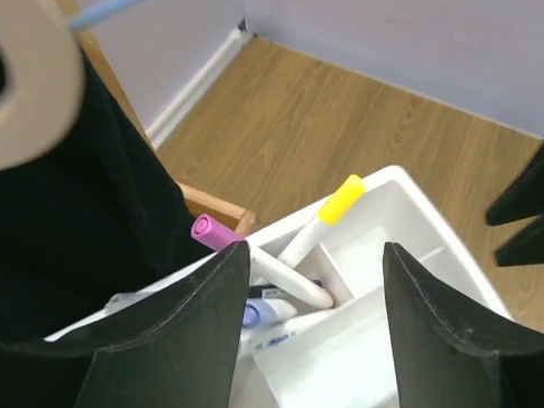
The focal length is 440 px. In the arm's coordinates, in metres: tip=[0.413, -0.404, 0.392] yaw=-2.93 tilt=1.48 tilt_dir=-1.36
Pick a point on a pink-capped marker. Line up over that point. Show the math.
Pink-capped marker: pixel (209, 231)
Going straight down, the gripper lands at: (318, 356)
Offset right in the picture ≈ -0.053 m
Offset up in the picture ≈ 0.036 m
Picture right, in the arm's axes = (cos(yaw), sin(yaw)) = (cos(-2.93), sin(-2.93)) = (-0.978, -0.210)
Picture up, in the arm's axes = (-sin(yaw), cos(yaw)) = (0.210, -0.978)
Move = offset right × picture right + offset up × picture up = -0.053 × (-0.978, -0.210) + 0.036 × (0.210, -0.978) = (0.059, -0.024) m
Target = tip + move = (0.413, -0.404) + (0.059, -0.024) = (0.472, -0.428) m
Distance to move = √(0.059² + (-0.024)²) = 0.064 m
Lined up before the move (within 0.02 m)? 0.064 ≥ 0.02, so no
